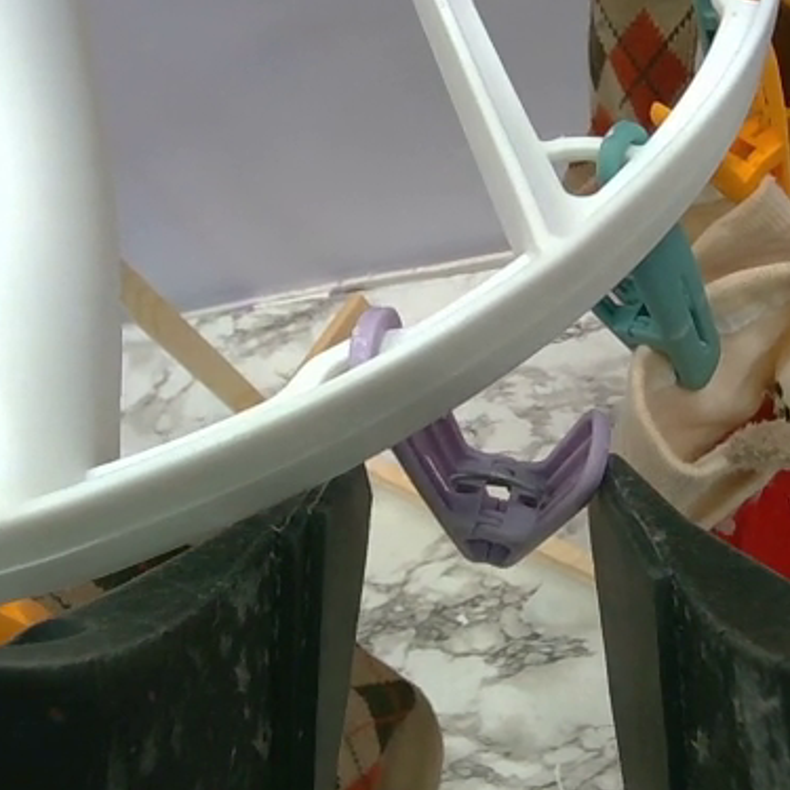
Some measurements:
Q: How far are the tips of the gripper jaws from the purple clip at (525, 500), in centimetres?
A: 1.2 centimetres
